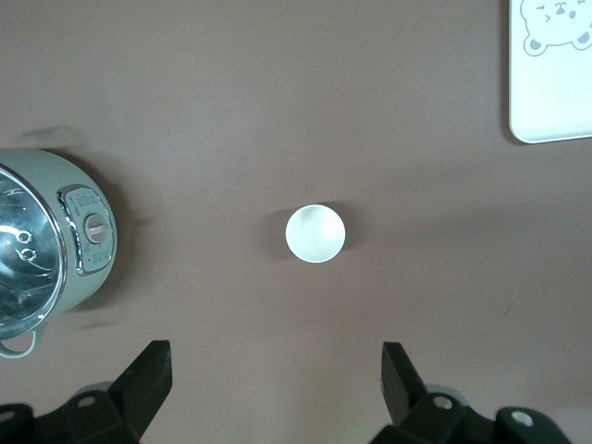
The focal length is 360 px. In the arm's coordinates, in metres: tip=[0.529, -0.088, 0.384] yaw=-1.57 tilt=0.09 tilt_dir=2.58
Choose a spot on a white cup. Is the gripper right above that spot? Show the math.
White cup: at (315, 228)
Where the gripper would land: (303, 231)
Offset right in the image ~ 0.018 m
Offset up in the image ~ 0.002 m
Image right, in the arm's axes = (cos(yaw), sin(yaw)) = (cos(-1.57), sin(-1.57)) = (0.001, -1.000)
Image up, in the arm's axes = (-sin(yaw), cos(yaw)) = (1.000, 0.001)
Move = offset right * image right + offset up * image up = 0.018 * (0.001, -1.000) + 0.002 * (1.000, 0.001) = (0.002, -0.018) m
Target = tip + move = (0.529, -0.088) + (0.002, -0.018) = (0.531, -0.106) m
Distance to move = sqrt(0.002**2 + (-0.018)**2) = 0.018 m
Lined up (within 0.02 m)? 0.018 < 0.02, so yes
